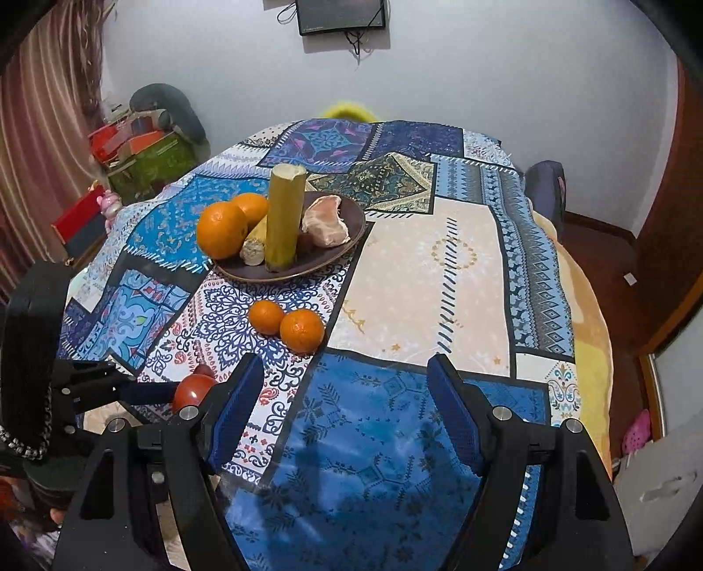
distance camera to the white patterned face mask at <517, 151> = not in this picture
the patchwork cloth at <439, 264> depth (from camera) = 280 millimetres
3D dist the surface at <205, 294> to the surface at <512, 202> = 473 millimetres
